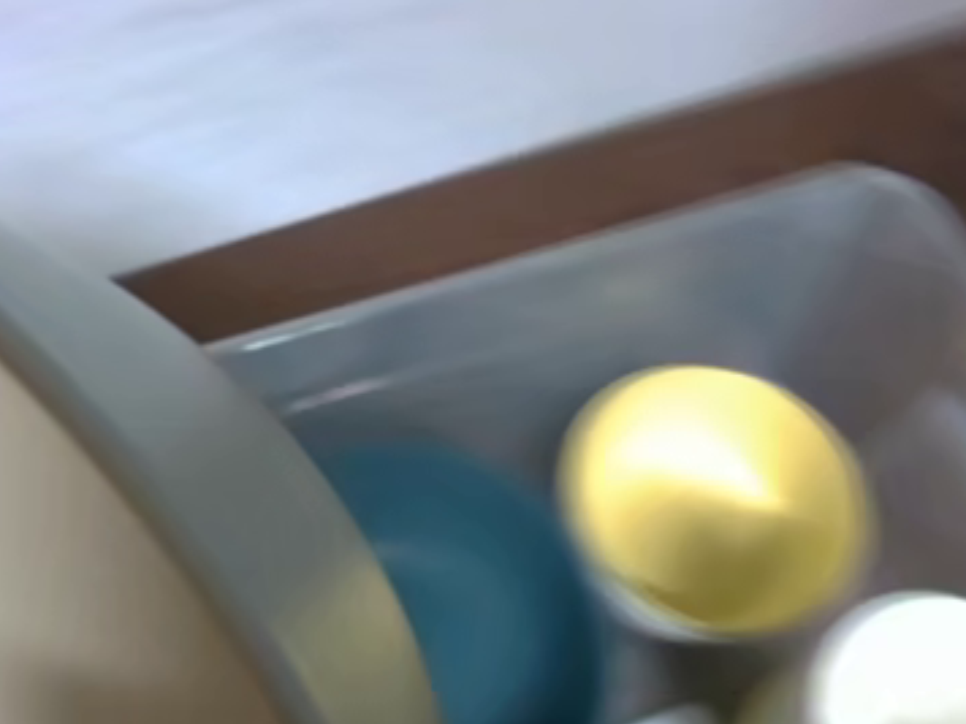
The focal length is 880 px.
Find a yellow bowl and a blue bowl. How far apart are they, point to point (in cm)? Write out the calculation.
Yellow bowl: pixel (712, 484), depth ≈ 40.8 cm
Blue bowl: pixel (465, 535), depth ≈ 34.7 cm
Gap in the image plane ≈ 11.8 cm
Depth gap = 40.8 − 34.7 = 6.1 cm
Total distance = √(gap in the image plane² + depth gap²) = √(11.8² + 6.1²) = 13.3 cm
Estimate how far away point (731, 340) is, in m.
0.426
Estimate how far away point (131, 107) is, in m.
0.394
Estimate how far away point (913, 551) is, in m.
0.401
